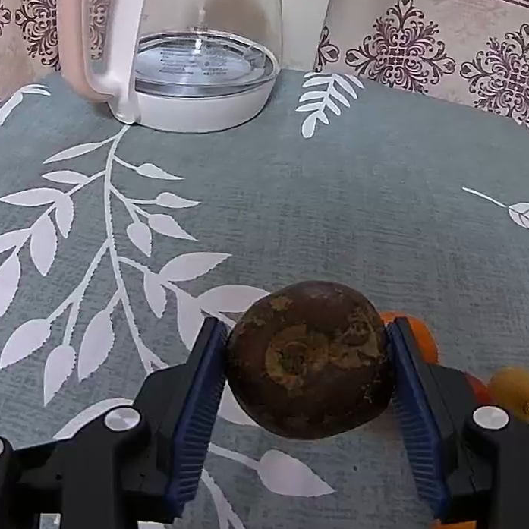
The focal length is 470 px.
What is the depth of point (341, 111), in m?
0.41
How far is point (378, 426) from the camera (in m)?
0.18
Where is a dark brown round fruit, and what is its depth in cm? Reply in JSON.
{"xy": [309, 369], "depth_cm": 10.3}
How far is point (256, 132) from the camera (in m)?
0.36
